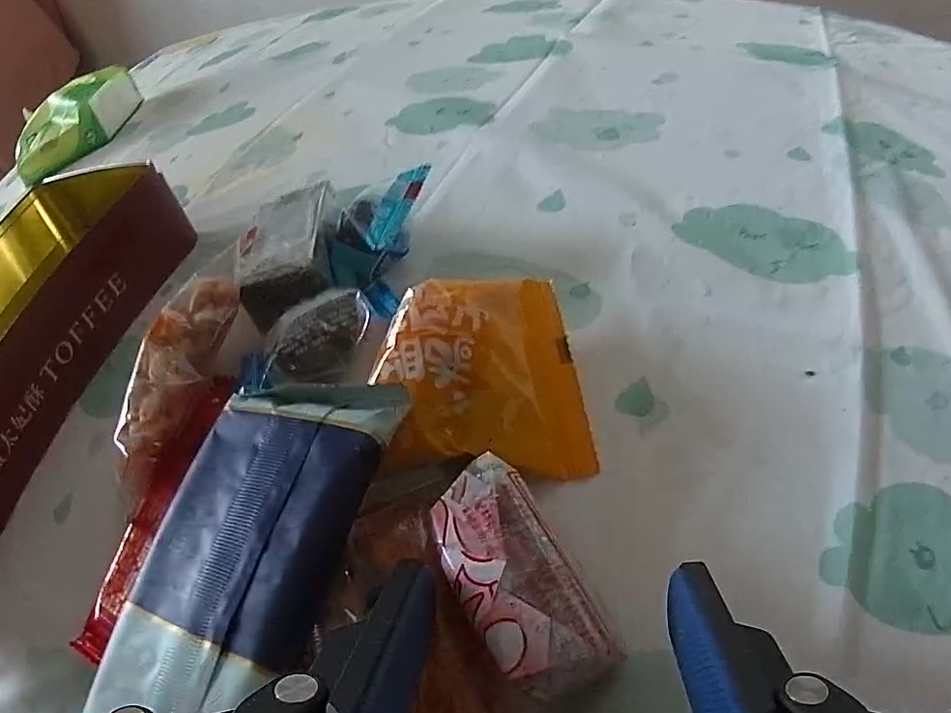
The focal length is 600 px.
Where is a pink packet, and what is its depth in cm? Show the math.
Position in the image: (516, 583)
Edge pixels: (465, 611), (564, 551)
Apparent size = √((564 − 465)² + (611 − 551)²) = 116 px
Actual size ≈ 2.1 cm
Distance = focal length × actual size / apparent size = 600 × 2.1 / 116 = 10.9 cm
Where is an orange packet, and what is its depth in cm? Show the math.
Position in the image: (478, 352)
Edge pixels: (370, 381), (577, 379)
Apparent size = √((577 − 370)² + (381 − 379)²) = 207 px
Actual size ≈ 5.7 cm
Distance = focal length × actual size / apparent size = 600 × 5.7 / 207 = 16.5 cm
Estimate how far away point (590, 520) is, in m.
0.151
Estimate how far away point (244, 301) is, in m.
0.186
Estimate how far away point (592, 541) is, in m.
0.147
